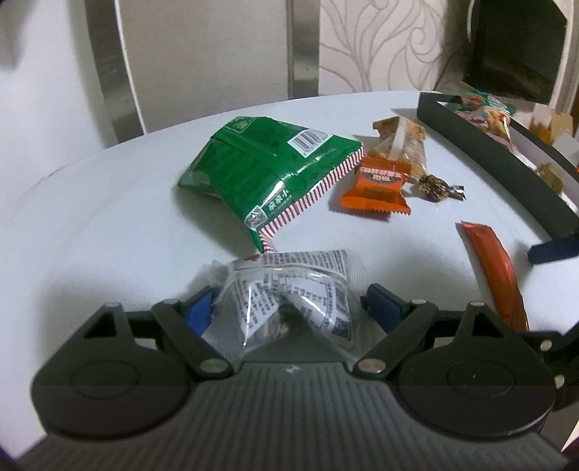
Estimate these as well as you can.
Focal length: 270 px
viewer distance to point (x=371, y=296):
12.0cm.
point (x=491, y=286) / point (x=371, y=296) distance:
11.5cm.
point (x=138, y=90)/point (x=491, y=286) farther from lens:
Point (x=138, y=90).
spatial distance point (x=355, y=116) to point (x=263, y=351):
32.9cm.
